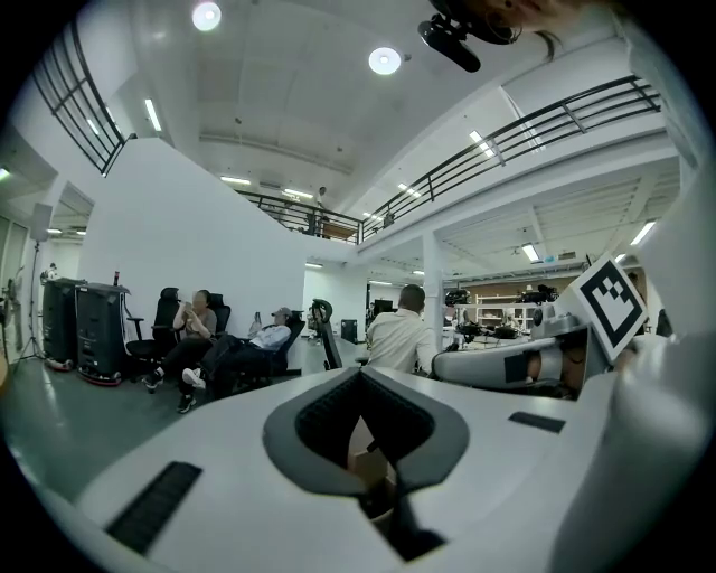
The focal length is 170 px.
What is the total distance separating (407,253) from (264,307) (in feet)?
12.120

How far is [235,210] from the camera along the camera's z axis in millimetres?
2122

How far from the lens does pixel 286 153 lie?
4.910 meters

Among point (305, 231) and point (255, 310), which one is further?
point (305, 231)

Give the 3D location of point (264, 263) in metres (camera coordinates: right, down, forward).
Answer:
(-1.422, -0.339, 2.322)

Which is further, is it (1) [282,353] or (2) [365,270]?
(2) [365,270]

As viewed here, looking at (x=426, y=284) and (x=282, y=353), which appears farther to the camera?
(x=426, y=284)

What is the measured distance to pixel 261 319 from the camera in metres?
2.181

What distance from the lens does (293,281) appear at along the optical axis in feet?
8.319

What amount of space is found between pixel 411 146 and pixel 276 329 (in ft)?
16.943

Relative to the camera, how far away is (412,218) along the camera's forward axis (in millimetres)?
3121

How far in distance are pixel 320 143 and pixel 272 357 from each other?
6363 millimetres

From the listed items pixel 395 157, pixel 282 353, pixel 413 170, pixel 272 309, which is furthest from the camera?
pixel 413 170

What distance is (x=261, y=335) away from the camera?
1.761 meters

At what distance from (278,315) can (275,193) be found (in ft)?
22.307

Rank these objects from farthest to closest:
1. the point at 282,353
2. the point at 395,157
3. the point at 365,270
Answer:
the point at 365,270
the point at 395,157
the point at 282,353

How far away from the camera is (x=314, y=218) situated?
4.565 meters

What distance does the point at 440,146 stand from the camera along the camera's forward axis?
11.969ft

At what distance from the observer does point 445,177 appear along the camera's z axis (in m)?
3.163

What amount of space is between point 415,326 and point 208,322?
2.211m

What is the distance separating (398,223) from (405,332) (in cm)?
296.5

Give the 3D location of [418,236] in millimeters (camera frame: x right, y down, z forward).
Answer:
(1146, -959, 3098)

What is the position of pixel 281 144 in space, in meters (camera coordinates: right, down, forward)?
(-2.713, -4.903, 4.529)
